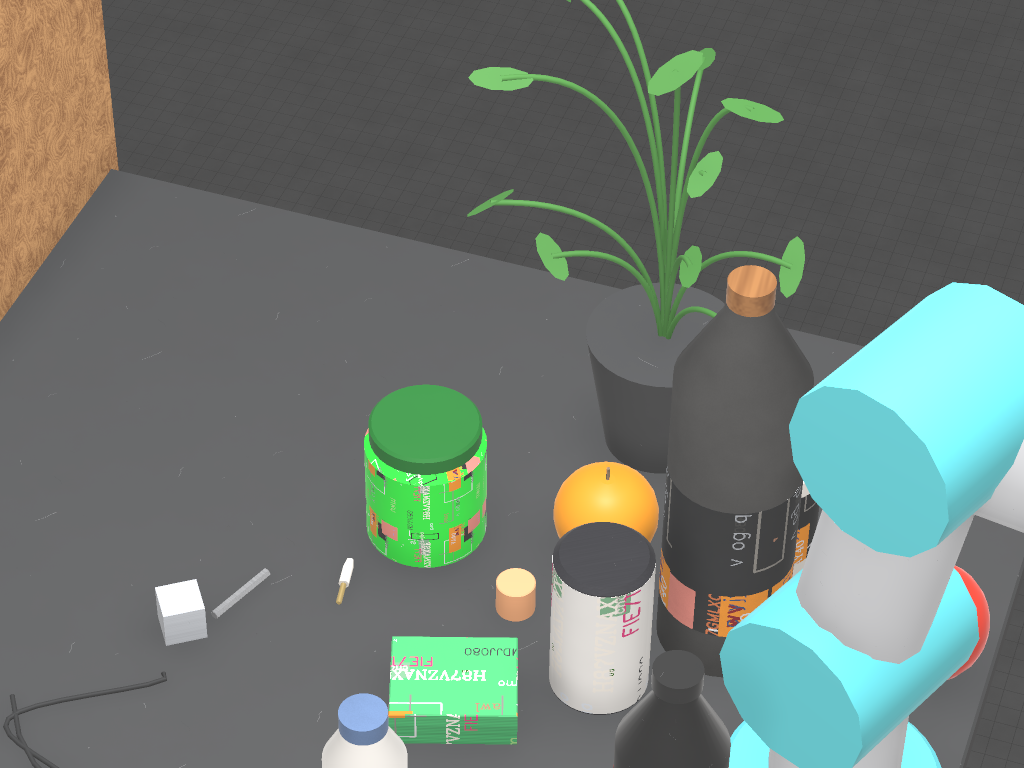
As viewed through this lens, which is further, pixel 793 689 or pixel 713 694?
pixel 713 694

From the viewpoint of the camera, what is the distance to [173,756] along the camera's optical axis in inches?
74.23

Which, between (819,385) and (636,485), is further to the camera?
(636,485)

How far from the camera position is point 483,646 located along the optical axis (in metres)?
1.920

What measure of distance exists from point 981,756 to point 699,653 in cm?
84.3

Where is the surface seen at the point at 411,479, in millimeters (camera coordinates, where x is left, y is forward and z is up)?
(67, 1951, -64)

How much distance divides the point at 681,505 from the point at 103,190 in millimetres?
670

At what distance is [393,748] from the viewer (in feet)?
5.748

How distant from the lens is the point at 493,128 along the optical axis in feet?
11.102

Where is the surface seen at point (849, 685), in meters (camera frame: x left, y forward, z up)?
(-0.195, 1.683, -0.175)

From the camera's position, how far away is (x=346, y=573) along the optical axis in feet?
6.553

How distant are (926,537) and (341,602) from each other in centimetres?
54.6

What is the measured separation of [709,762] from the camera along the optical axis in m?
1.687

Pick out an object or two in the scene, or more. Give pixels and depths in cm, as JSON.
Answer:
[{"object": "can", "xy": [601, 617], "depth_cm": 184.6}, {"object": "plug", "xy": [345, 579], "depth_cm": 199.3}]

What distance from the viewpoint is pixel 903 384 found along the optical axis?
1.539 metres

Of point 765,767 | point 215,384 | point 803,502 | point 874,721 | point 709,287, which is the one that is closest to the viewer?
point 874,721

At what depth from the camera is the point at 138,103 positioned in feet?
11.191

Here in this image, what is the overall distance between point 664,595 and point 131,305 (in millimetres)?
521
